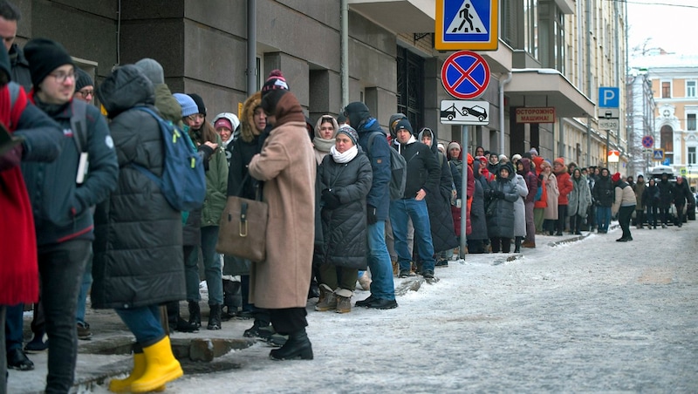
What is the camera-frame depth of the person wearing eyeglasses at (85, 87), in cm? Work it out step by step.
Edges: (77, 66), (91, 103)
Physical size across the line of sight ~ 26.2 cm
Size in pixels = sqrt((91 - 77)**2 + (103 - 66)**2) = 40 px
Focal length ~ 1090 px
Depth = focal length * physical size / size in pixels = 1090 * 26.2 / 40 = 714.0 cm
